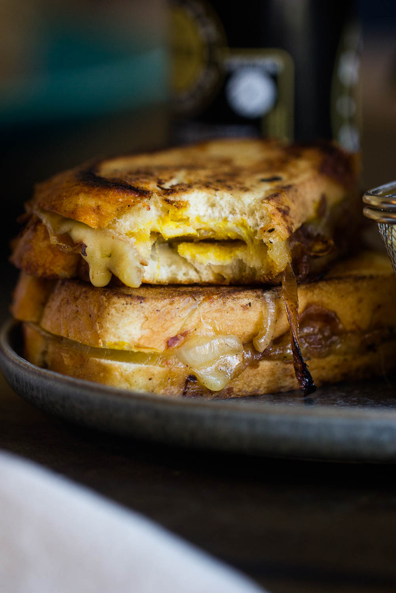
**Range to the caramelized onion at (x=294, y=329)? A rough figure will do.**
12 inches.

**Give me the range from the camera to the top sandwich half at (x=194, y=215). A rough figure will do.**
12 inches.

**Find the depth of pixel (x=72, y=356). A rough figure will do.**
12 inches.

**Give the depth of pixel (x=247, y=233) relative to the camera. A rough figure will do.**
12 inches.

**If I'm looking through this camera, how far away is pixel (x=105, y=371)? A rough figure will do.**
12 inches.

